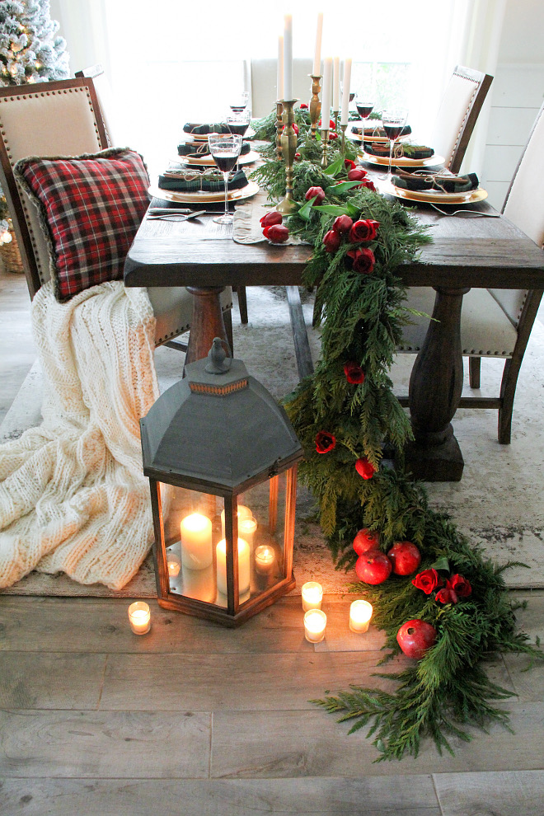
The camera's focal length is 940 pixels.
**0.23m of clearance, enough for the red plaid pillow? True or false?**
false

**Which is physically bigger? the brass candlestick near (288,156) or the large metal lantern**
large metal lantern

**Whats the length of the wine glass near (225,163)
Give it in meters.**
0.24

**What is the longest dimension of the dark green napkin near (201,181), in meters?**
0.26

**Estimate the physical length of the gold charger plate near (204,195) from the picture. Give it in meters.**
0.32

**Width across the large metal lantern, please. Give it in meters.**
0.33

